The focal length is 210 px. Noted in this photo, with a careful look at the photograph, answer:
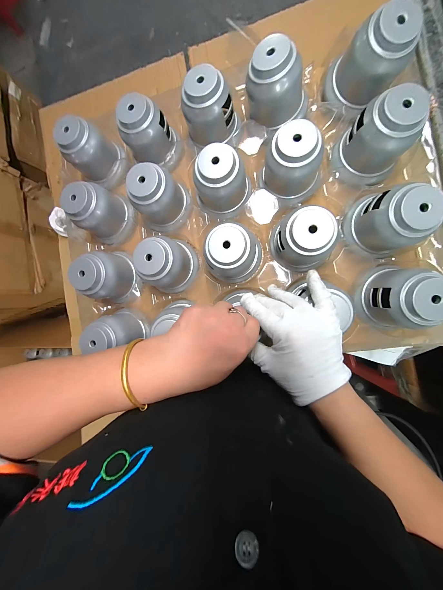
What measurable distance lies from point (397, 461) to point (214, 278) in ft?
1.006

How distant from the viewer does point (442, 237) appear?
0.383 meters

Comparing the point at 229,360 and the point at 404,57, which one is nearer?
the point at 229,360

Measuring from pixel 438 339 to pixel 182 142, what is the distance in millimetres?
488

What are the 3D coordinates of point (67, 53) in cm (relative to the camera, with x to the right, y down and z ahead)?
(-39.7, -62.3, 53.7)

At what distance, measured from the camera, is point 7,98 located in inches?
37.43

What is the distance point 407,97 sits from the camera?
229 millimetres

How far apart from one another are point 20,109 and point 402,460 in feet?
5.669

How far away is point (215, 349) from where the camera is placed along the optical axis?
0.584ft

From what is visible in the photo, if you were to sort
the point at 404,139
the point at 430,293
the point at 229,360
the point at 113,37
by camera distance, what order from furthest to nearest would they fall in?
the point at 113,37
the point at 404,139
the point at 430,293
the point at 229,360

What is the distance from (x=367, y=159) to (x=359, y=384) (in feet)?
4.151

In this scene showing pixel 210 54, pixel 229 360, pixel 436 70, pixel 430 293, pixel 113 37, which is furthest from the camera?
pixel 113 37

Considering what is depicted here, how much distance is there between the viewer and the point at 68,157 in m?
0.336

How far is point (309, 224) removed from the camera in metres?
0.246

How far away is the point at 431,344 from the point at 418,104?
0.292 m

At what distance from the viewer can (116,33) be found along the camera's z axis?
1.715 feet

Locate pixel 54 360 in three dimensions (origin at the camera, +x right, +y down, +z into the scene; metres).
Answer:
(-0.151, 0.059, 0.188)

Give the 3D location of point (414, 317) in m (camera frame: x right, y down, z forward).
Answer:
(0.218, 0.025, 0.236)

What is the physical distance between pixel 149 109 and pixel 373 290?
1.320 feet

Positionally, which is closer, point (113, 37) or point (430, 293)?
point (430, 293)

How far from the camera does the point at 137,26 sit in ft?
1.675

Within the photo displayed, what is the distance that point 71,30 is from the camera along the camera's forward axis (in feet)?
1.775

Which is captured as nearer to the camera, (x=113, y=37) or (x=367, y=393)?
(x=113, y=37)
